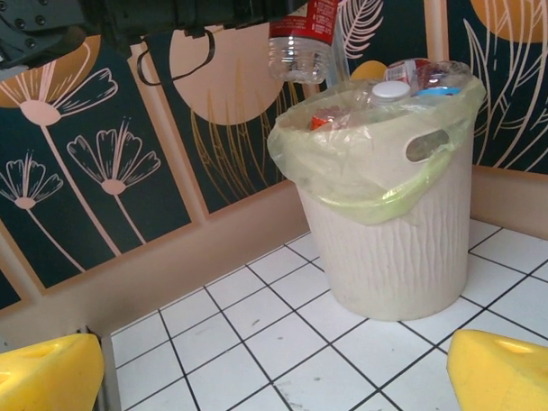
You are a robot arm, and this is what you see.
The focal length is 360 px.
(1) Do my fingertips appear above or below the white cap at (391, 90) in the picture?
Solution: below
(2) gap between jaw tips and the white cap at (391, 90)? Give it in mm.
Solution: 347
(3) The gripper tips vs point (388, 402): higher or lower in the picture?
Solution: higher
